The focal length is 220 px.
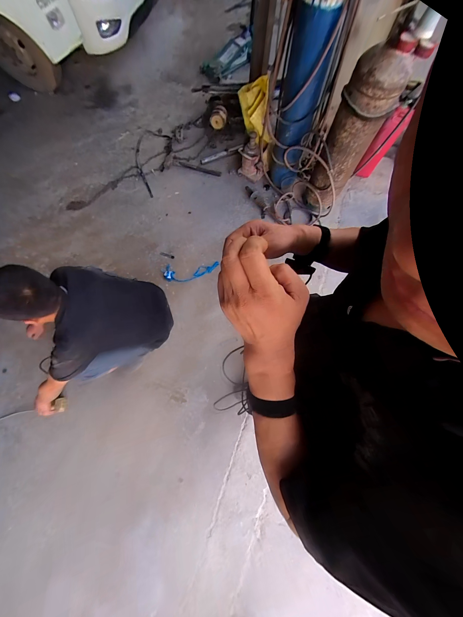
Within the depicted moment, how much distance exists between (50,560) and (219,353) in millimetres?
1328

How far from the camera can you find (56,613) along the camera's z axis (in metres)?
1.075

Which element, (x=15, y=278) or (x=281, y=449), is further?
(x=15, y=278)

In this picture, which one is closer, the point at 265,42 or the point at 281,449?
the point at 281,449

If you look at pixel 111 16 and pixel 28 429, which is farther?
pixel 111 16

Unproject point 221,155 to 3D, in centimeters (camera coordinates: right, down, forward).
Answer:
(-8.5, -132.0, 193.2)

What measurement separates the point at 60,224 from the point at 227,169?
138.2cm

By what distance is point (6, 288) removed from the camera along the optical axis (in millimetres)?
677

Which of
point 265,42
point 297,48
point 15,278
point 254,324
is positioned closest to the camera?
point 254,324

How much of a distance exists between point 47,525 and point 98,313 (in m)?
1.208

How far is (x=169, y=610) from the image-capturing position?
1.076 metres

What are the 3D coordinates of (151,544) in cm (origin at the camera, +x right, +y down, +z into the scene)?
(-41.6, 121.8, 115.5)

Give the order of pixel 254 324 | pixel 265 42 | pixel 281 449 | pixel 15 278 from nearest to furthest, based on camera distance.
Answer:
pixel 254 324 < pixel 281 449 < pixel 15 278 < pixel 265 42

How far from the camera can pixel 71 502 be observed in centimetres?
120.7

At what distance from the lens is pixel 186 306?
1541 mm

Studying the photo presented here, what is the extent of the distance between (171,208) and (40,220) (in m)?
0.976

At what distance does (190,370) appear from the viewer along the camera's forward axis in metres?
1.416

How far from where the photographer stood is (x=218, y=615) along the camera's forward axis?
1084mm

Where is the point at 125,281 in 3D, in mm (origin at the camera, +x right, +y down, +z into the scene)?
(-511, -127, 1073)

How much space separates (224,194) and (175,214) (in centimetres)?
42.5

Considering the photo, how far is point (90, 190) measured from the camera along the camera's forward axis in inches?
69.50

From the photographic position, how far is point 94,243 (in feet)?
5.232

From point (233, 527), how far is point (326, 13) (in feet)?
8.160
